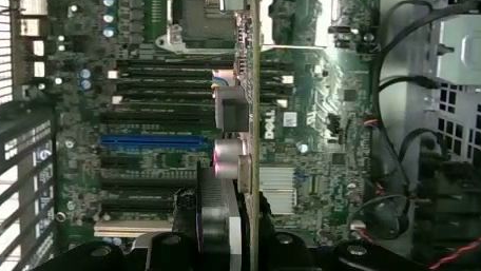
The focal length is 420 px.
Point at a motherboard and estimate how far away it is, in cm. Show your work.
Location: (134, 51)
Edges: (26, 71), (368, 65)
Size in pixels = sqrt((368 - 26)^2 + (71 - 65)^2) = 342 px
Actual size: about 29.6 cm
Depth = focal length * actual size / size in pixels = 420 * 29.6 / 342 = 36.4 cm
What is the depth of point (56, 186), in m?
0.38
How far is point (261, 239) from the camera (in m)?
0.11
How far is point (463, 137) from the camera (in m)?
0.34
